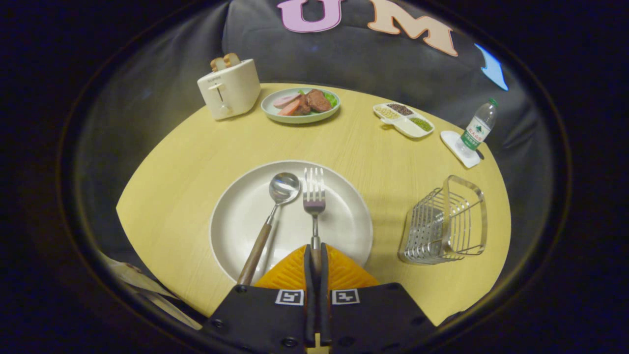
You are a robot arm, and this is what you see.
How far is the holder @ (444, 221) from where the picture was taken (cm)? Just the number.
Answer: 11.5
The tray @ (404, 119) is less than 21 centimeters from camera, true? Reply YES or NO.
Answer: NO.
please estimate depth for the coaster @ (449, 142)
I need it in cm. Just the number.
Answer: 32.4
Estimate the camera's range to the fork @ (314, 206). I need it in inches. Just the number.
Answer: 6.3
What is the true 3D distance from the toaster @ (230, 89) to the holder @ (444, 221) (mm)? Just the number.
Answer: 504
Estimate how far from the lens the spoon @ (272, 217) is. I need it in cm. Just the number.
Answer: 21.1
